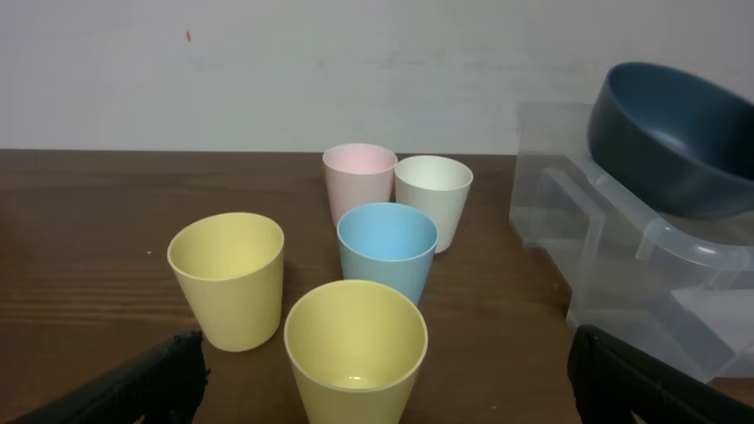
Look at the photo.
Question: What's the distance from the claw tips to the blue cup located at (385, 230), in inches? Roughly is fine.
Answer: 9 in

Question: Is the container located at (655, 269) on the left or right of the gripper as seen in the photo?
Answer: right

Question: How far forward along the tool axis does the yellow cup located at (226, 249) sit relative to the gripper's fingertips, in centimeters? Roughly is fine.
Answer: 18 cm

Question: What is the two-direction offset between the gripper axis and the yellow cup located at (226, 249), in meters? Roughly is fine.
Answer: left by 0.12 m, down by 0.08 m

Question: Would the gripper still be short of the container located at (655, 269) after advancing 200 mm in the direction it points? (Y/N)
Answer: N

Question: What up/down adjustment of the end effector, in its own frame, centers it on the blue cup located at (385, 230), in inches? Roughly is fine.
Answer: down by 3 in

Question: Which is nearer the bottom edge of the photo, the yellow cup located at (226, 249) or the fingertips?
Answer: the fingertips

